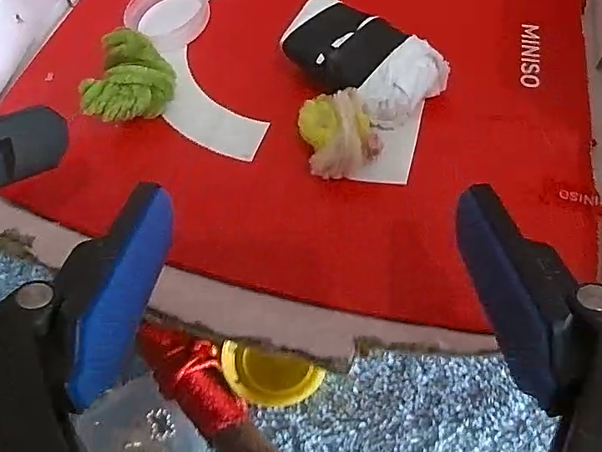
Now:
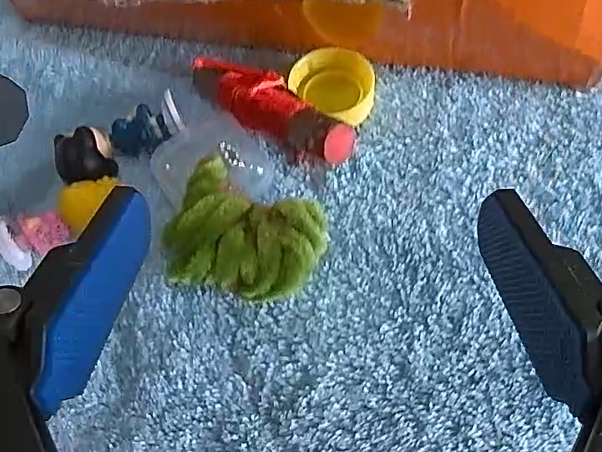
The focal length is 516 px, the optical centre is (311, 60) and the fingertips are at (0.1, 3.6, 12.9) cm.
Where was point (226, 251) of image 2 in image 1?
out of view
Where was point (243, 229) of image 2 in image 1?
out of view
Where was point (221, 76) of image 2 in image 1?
[146, 336]
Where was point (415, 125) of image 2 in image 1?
[373, 405]
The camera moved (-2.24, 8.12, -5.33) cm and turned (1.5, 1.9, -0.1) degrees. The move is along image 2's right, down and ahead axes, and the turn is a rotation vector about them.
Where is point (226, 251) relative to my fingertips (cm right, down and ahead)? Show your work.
Same point in image 1: out of view, so can't triangulate
Depth by eye: about 12.9 cm
Right of the camera: about -2.3 cm
Down from the camera: about 5.1 cm
From the fingertips = (right, down, depth) - fingertips = (-2.3, 5.1, 12.9) - (0.1, 3.6, 12.9) = (-2.4, 1.5, 0.0) cm
Would closing now pinch that exact spot? maybe
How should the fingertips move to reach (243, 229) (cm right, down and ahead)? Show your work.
Same point in image 1: out of view, so can't triangulate
Depth by eye: about 13.3 cm
Right of the camera: about -1.8 cm
Down from the camera: about 4.6 cm
From the fingertips = (right, down, depth) - fingertips = (-1.8, 4.6, 13.3) - (0.1, 3.6, 12.9) = (-1.9, 1.0, 0.4) cm
Would closing now pinch that exact spot? yes
